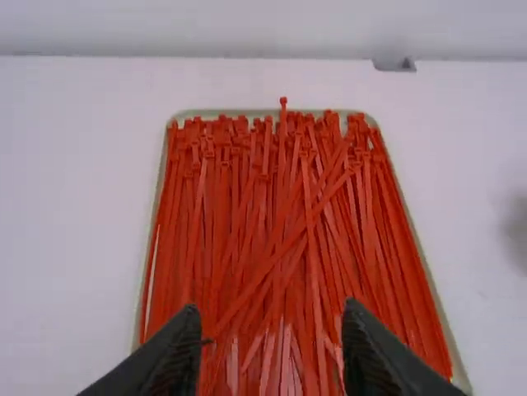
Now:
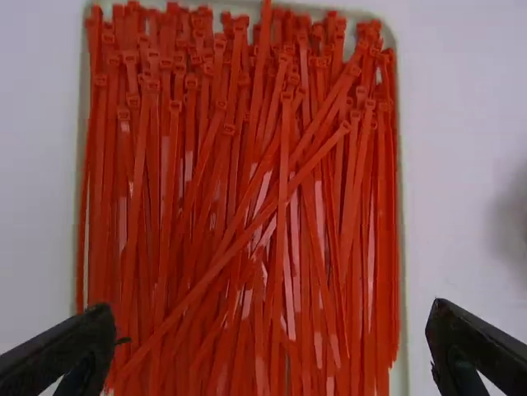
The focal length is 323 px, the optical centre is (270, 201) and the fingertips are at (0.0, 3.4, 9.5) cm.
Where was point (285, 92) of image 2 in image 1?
[302, 151]
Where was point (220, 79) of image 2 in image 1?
[255, 150]
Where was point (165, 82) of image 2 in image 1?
[217, 154]
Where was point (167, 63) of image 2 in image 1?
[219, 144]
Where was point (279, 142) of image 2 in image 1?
[301, 182]
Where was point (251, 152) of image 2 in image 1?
[281, 190]
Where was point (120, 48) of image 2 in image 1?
[187, 141]
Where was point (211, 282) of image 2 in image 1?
[255, 289]
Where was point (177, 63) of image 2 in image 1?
[226, 141]
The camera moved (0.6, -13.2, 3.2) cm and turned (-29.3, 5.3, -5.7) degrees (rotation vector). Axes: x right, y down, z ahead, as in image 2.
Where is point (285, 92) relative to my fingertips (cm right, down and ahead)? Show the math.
In image 1: (302, 151)
Lens distortion: small
Corrected for the turn = (302, 151) rotated by (29.3, -5.3, 5.7) degrees = (291, -48)
Shift in y = -48 - 92 = -140 px
Pixels from centre = -48 - 201 = -249 px
Depth = (focal length × move down - pixels from centre × move ahead) / shift = (323 × (-13.2) - (-249) × 3.2) / (-140) = (-4263.6 - (-796.8)) / (-140) = -3466.8 / (-140) = 24.8 cm
Right of the camera = (x - centre x) × depth / focal length = (285 - 270) × 24.8 / 323 = 1.2 cm
Down from the camera = (y - centre y) × depth / focal length = (92 - 201) × 24.8 / 323 = -8.4 cm
From the fingertips = (right, down, depth) - fingertips = (1.2, -8.4, 24.8) - (0.0, 3.4, 9.5) = (1.2, -11.8, 15.3) cm
Between the fingers? no
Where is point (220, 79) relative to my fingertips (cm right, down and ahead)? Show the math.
In image 1: (255, 150)
Lens distortion: small
Corrected for the turn = (255, 150) rotated by (29.3, -5.3, 5.7) degrees = (233, -59)
Shift in y = -59 - 79 = -138 px
Pixels from centre = -59 - 201 = -260 px
Depth = (focal length × move down - pixels from centre × move ahead) / shift = (323 × (-13.2) - (-260) × 3.2) / (-138) = (-4263.6 - (-832)) / (-138) = -3431.6 / (-138) = 24.9 cm
Right of the camera = (x - centre x) × depth / focal length = (220 - 270) × 24.9 / 323 = -3.9 cm
Down from the camera = (y - centre y) × depth / focal length = (79 - 201) × 24.9 / 323 = -9.4 cm
From the fingertips = (right, down, depth) - fingertips = (-3.9, -9.4, 24.9) - (0.0, 3.4, 9.5) = (-3.9, -12.8, 15.4) cm
Between the fingers? no
